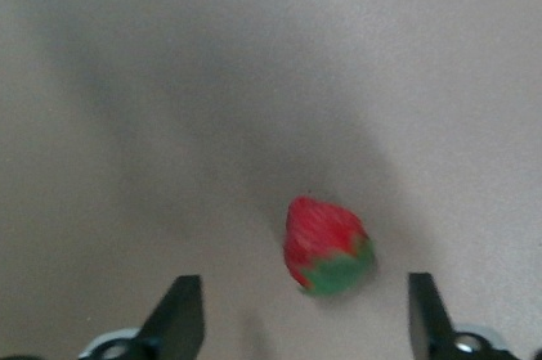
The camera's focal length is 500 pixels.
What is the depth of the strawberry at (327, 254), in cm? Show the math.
Physical size: about 3.1 cm
Edges: (323, 294), (333, 205)
Apparent size = sqrt((333 - 323)^2 + (294 - 205)^2) = 90 px
Distance from the camera = focal length * physical size / apparent size = 500 * 3.1 / 90 = 17.2 cm
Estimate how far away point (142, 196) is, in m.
0.197
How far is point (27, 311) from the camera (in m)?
0.194
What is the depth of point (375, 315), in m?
0.184
